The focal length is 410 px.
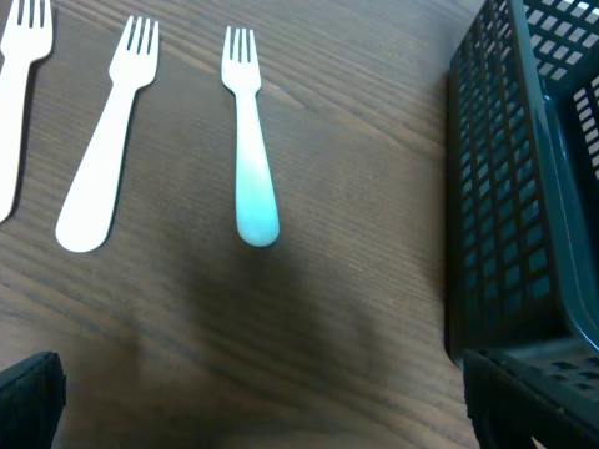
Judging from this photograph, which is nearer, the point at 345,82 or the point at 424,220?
the point at 424,220

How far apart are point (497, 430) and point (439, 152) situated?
0.233 m

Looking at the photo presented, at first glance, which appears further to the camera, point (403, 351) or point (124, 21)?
point (124, 21)

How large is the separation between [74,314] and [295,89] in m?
0.198

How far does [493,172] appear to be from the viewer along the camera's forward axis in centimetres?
21.7

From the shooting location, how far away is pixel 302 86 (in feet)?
0.934

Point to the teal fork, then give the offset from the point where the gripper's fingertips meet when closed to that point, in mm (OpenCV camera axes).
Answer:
(247, 150), offset (-23, -78, 143)

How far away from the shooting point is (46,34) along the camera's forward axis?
23.5 centimetres

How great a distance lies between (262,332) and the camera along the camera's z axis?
0.189 m

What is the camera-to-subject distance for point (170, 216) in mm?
204

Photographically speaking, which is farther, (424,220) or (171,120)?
(424,220)

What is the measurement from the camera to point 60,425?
14.7cm

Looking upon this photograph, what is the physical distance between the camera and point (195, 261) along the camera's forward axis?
19.6cm

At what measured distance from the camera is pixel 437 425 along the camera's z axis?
0.633ft

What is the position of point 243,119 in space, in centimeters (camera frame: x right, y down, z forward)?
(-3.5, -6.5, 24.9)

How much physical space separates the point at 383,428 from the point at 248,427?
2.43 inches

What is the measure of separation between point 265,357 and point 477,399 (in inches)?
4.29

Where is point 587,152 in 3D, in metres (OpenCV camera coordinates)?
(0.208, -0.052, 0.307)
